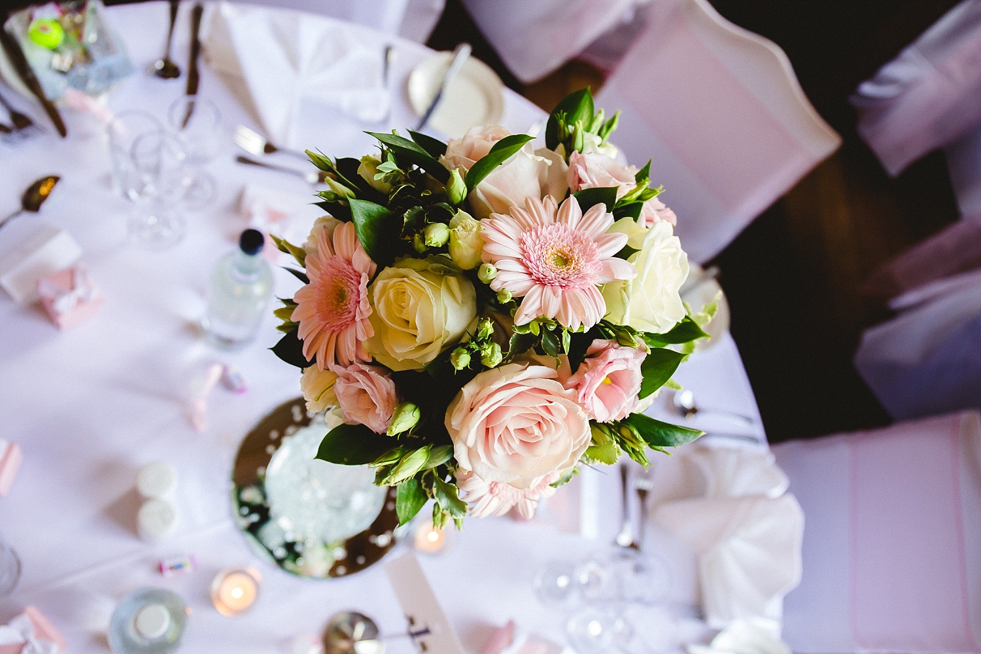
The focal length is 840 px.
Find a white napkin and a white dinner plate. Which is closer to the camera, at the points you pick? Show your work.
White napkin: at (740, 552), depth: about 118.7 cm
White dinner plate: at (458, 95), depth: about 135.9 cm
Comparison: 118.7 < 135.9
Closer to the camera: white napkin
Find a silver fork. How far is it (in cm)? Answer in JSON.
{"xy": [284, 169], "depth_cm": 124.1}
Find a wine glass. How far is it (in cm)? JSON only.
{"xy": [197, 139], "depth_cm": 118.1}
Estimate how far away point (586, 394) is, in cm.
71.6
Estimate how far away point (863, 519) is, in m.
1.387
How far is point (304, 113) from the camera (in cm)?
125.4
